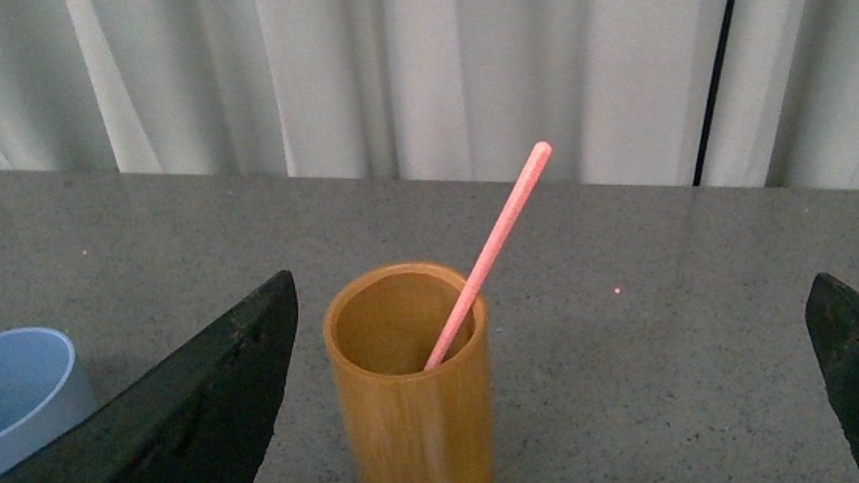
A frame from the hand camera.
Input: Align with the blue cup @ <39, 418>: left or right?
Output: For the blue cup @ <39, 418>, it's left.
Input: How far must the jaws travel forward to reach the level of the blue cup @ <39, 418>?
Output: 11.6 cm ahead.
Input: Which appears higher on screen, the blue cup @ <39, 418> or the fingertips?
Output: The fingertips are higher in the photo.
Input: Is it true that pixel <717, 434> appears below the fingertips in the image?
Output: Yes.
